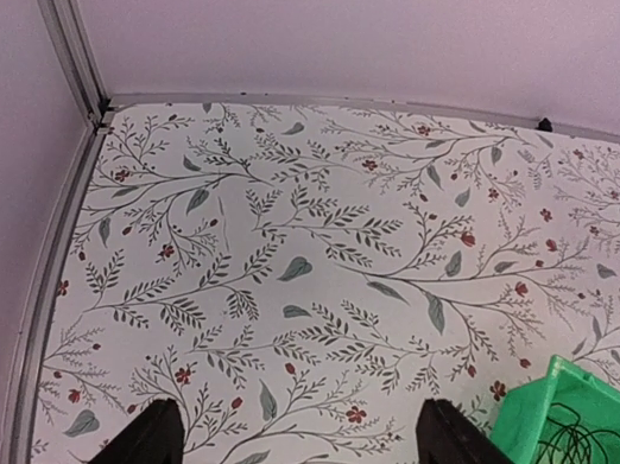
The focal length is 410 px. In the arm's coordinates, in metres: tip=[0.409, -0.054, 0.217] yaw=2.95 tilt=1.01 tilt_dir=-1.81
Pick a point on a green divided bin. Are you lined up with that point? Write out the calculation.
Green divided bin: at (544, 405)
Spot straight below the gripper: (279, 437)
Offset right in the picture ~ 0.175 m
Offset up in the picture ~ 0.004 m
Picture right, in the arm's axes = (cos(yaw), sin(yaw)) = (cos(2.95), sin(2.95)) = (-0.982, 0.190)
Picture up, in the arm's axes = (-sin(yaw), cos(yaw)) = (-0.190, -0.982)
Move = offset right * picture right + offset up * picture up = 0.175 * (-0.982, 0.190) + 0.004 * (-0.190, -0.982) = (-0.173, 0.029) m
Target = tip + move = (0.409, -0.054) + (-0.173, 0.029) = (0.236, -0.025) m
Length of the move = sqrt((-0.173)**2 + 0.029**2) = 0.175 m
Lined up (within 0.02 m)? 0.175 >= 0.02, so no
